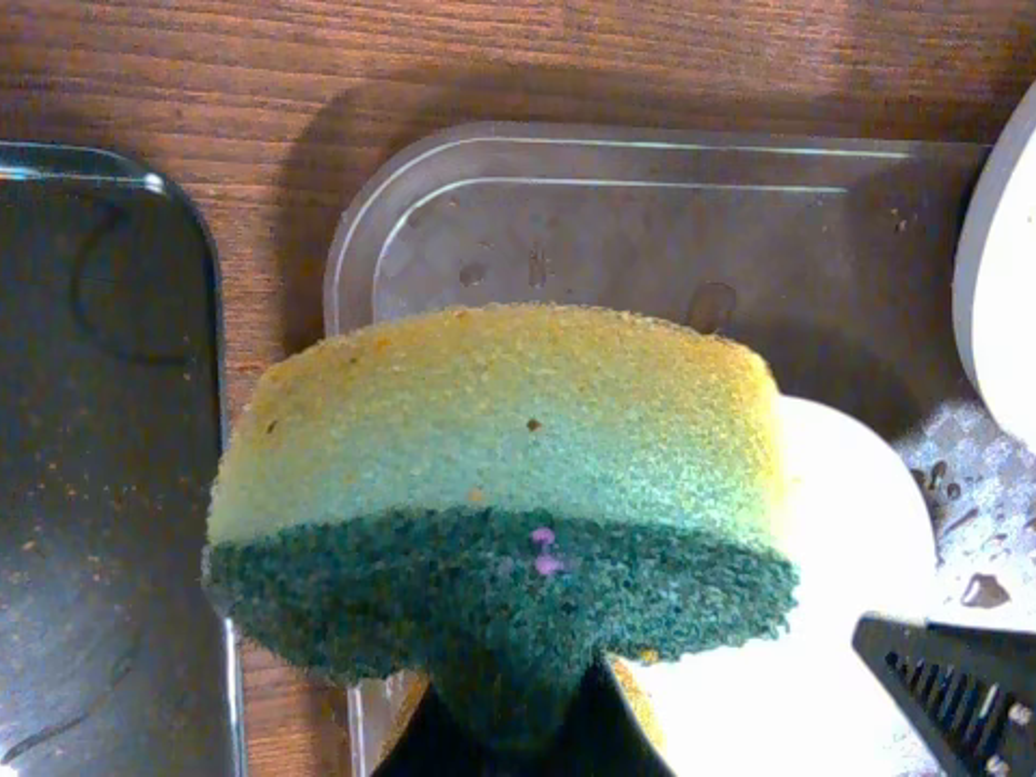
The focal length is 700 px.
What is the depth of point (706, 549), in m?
0.07
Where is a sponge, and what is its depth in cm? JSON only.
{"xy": [497, 514], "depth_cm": 6.1}
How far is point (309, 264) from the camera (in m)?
0.20
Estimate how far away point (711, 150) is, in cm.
21.5
